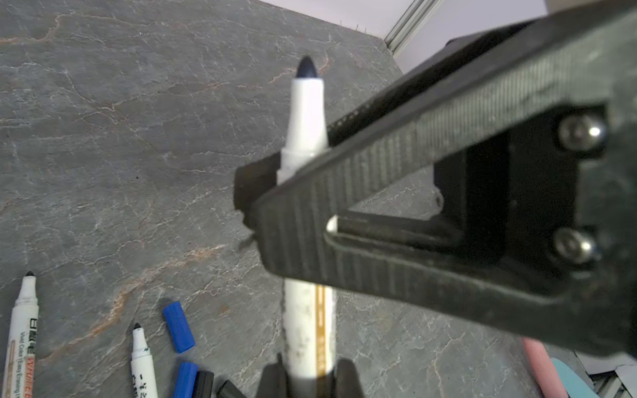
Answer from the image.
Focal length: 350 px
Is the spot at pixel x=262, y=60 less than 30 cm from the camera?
no
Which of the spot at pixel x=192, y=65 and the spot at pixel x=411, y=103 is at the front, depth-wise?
Looks like the spot at pixel x=411, y=103.
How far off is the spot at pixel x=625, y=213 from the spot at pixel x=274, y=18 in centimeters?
Straight line: 60.0 cm.
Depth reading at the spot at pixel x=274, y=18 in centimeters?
That's 57.6 cm.
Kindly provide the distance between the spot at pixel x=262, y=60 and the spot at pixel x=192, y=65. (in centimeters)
Around 11.6 cm, point to point.
